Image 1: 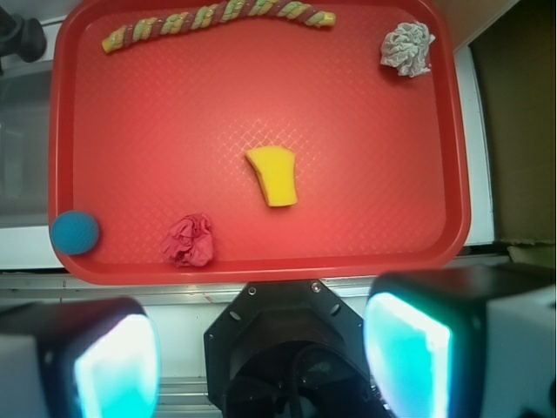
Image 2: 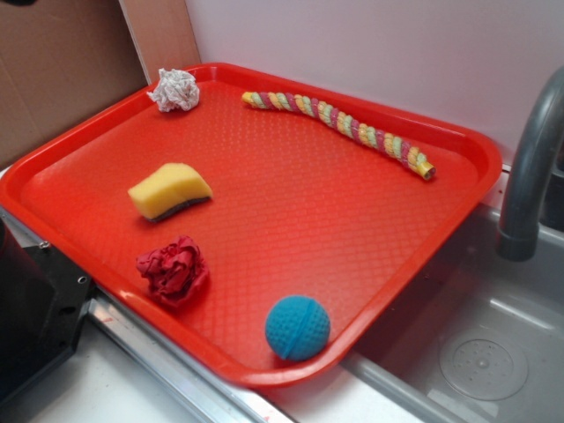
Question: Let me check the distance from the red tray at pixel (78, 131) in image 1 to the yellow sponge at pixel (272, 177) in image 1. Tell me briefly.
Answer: About 20.6 cm apart.

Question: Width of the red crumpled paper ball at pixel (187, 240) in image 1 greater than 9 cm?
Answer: no

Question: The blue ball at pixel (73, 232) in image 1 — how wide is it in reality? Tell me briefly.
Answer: Something like 4.1 cm.

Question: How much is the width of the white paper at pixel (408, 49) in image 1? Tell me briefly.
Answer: Around 4.5 cm, I'd say.

